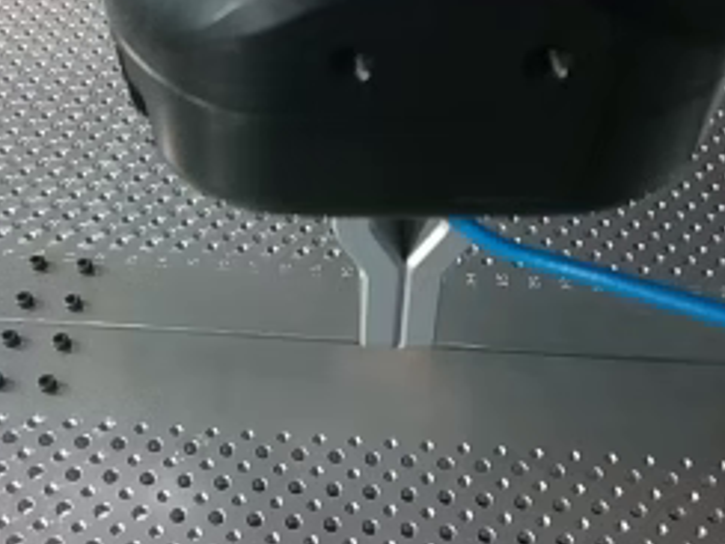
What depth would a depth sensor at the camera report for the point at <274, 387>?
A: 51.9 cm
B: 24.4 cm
A
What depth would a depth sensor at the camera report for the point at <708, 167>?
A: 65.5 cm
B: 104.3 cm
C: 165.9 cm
A
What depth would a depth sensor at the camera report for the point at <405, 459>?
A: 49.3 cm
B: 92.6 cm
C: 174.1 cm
A
